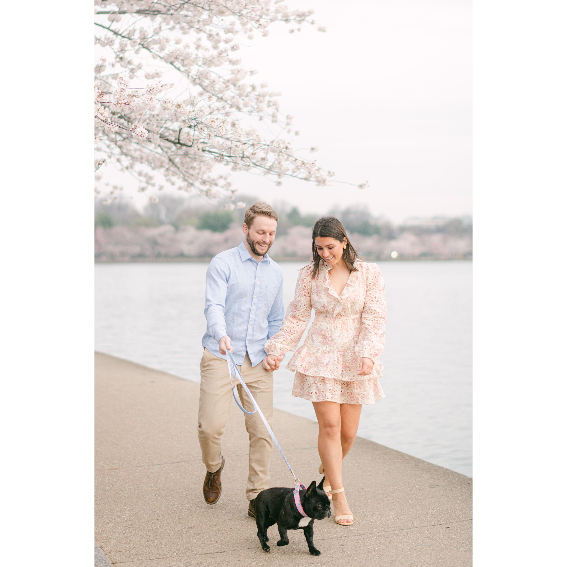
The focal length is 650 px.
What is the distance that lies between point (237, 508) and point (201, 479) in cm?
73

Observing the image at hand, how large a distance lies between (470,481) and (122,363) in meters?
8.09

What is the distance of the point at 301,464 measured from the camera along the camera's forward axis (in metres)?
5.25

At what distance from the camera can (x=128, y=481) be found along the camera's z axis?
192 inches

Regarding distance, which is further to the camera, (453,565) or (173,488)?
(173,488)

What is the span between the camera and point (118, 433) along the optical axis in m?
6.43

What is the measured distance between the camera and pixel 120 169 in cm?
728

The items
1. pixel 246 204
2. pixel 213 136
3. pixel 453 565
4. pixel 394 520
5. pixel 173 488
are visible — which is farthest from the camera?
pixel 246 204

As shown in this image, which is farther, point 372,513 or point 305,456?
point 305,456

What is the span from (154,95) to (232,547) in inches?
120

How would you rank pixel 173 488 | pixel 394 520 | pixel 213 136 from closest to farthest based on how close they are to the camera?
pixel 394 520, pixel 173 488, pixel 213 136

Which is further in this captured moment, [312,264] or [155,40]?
[155,40]

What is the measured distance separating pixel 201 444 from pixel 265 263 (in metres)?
1.24

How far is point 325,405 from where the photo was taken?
403 cm

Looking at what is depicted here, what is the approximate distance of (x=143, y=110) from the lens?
4.96 meters

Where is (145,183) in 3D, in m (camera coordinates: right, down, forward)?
(-1.84, -1.33, 8.63)

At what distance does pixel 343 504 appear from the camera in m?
3.98

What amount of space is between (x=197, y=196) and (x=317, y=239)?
14.2 ft

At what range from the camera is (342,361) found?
4074mm

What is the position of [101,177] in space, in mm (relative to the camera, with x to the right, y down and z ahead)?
(-2424, -1414, 8625)

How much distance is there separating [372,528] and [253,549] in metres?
0.75

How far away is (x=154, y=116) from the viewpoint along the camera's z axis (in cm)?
569

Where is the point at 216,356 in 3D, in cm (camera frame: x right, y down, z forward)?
(-42, 47, 411)
